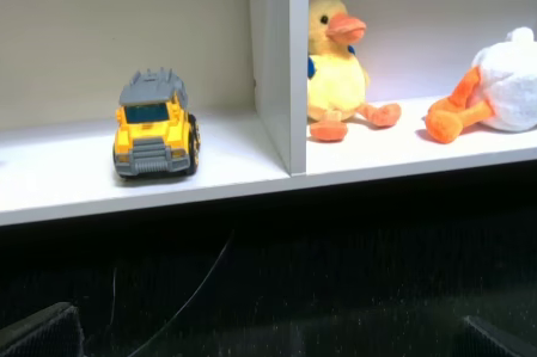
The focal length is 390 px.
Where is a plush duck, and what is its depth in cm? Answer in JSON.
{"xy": [531, 78], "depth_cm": 31.0}
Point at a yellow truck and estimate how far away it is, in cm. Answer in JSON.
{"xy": [156, 147], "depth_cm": 29.1}
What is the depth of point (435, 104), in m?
0.349
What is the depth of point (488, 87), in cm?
32.4
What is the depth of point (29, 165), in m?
0.355
